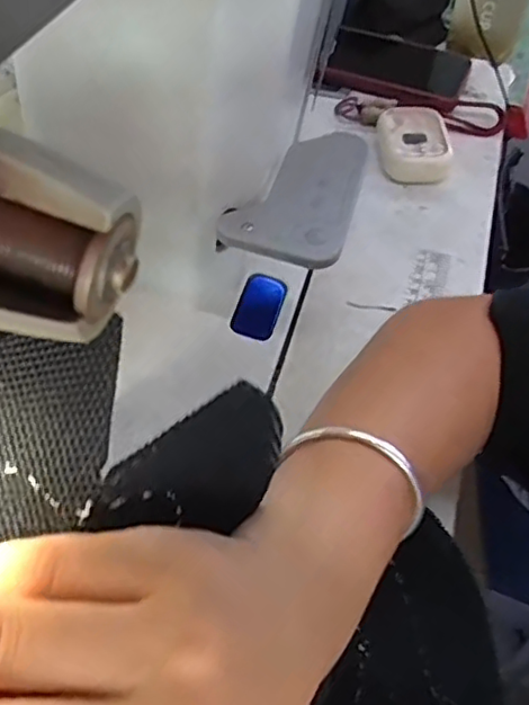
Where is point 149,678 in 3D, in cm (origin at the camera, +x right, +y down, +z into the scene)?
(-2.3, 6.6, 14.6)

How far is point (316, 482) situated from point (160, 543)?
0.085 m

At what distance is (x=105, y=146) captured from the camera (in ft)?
1.172

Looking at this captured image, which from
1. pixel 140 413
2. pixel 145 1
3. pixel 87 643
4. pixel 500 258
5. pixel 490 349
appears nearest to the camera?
pixel 87 643

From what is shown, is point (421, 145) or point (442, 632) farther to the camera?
point (421, 145)

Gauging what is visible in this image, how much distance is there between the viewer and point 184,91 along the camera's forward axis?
0.316 meters

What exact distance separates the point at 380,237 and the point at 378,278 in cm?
4.1

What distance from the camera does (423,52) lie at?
63.1cm

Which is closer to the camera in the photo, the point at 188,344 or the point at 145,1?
the point at 145,1

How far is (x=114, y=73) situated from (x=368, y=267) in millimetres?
232

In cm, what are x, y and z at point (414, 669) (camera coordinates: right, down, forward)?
(6.5, 13.5, 30.8)

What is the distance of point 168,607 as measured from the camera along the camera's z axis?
0.153 m

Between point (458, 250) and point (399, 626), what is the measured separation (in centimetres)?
27.7

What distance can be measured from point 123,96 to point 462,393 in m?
0.211

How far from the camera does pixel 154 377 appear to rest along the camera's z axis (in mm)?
418

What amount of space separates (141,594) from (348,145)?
0.334 m

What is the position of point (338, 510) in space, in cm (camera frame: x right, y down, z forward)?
(2.5, 5.2, 23.5)

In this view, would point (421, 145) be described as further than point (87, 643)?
Yes

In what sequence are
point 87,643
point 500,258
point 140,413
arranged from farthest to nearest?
point 500,258
point 140,413
point 87,643

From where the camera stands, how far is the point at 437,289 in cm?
47.8

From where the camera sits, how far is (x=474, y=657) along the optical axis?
0.314 meters

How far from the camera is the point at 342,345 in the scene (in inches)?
17.88

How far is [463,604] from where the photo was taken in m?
0.326
